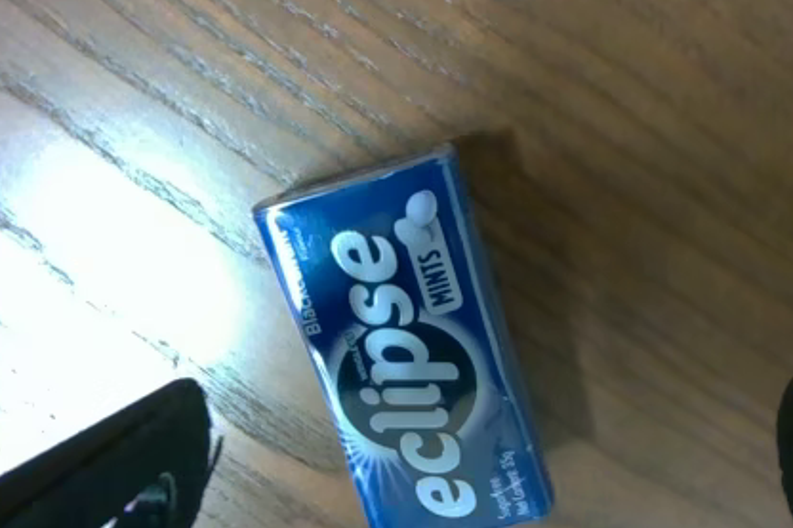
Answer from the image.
Query: Does the blue gum pack near <368, 235> lie left or right of the jaws?
Result: Going by the photo, left.
Query: How far forward along the approach axis does the blue gum pack near <368, 235> sit relative to the gripper's fingertips? Report lengths in cm.
Result: It's 2.7 cm.
